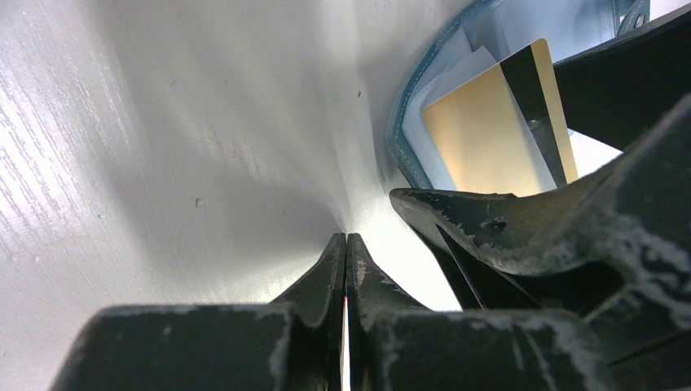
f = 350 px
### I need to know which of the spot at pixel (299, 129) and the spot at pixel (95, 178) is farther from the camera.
The spot at pixel (299, 129)

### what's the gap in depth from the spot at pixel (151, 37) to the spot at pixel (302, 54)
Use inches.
About 1.0 inches

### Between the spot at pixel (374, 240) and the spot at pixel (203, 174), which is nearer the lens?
The spot at pixel (203, 174)

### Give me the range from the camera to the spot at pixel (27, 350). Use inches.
About 3.9 inches

